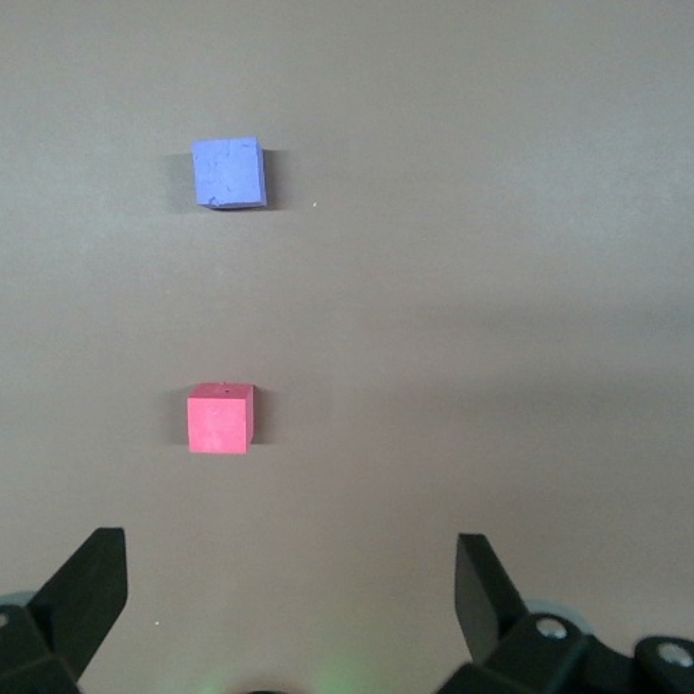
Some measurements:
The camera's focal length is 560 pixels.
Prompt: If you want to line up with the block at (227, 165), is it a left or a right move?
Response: left

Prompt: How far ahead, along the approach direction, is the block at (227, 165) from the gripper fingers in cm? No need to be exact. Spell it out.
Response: thirty-eight centimetres

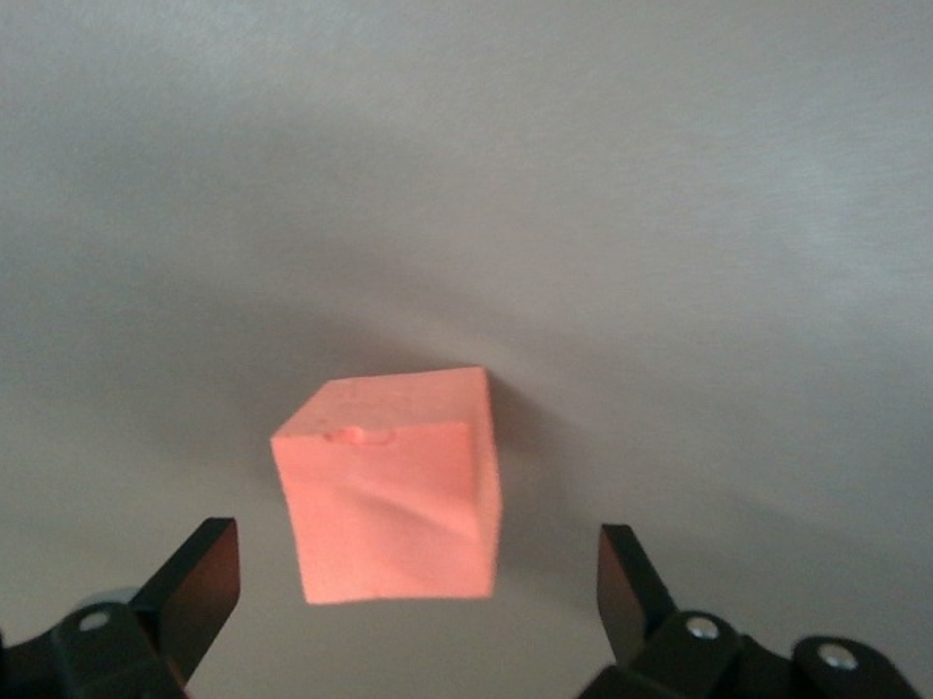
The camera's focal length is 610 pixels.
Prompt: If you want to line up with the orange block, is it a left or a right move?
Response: left

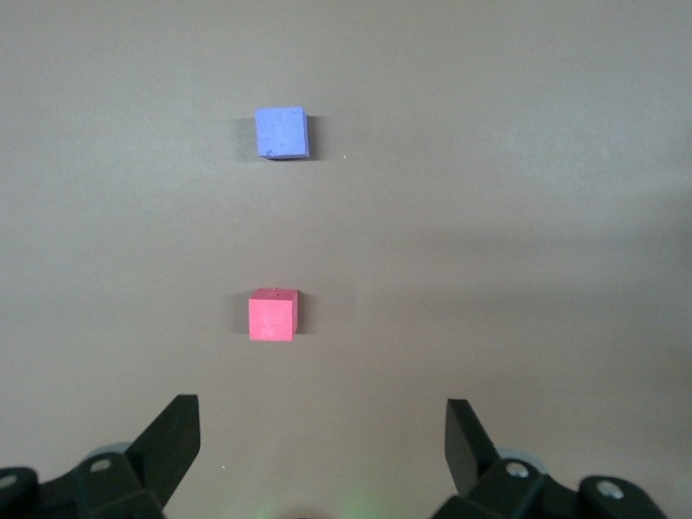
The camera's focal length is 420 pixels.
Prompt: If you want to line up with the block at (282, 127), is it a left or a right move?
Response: left

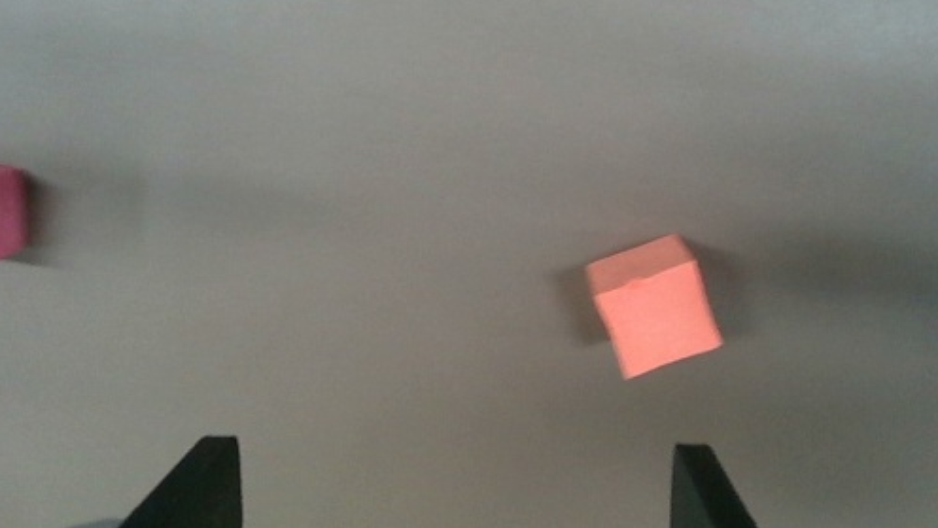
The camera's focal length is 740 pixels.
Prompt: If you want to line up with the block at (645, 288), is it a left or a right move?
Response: right

